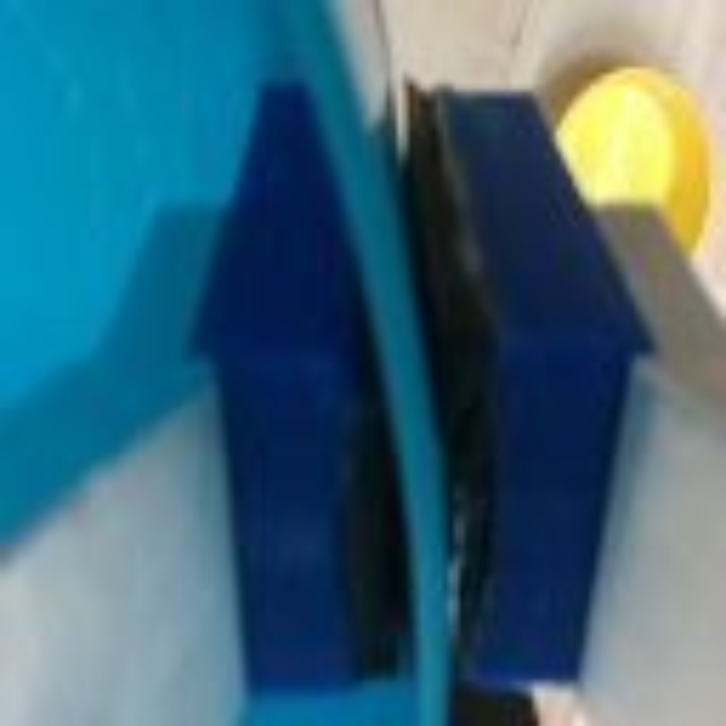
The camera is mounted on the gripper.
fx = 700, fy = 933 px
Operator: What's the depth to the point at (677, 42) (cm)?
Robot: 49.2 centimetres
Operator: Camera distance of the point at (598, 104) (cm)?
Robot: 50.1 centimetres
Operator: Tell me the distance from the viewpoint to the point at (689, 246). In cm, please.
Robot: 48.7 centimetres
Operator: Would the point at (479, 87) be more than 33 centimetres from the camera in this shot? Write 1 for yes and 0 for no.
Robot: 1
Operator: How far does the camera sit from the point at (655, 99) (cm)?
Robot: 48.6 centimetres
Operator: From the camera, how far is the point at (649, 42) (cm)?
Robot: 49.3 centimetres
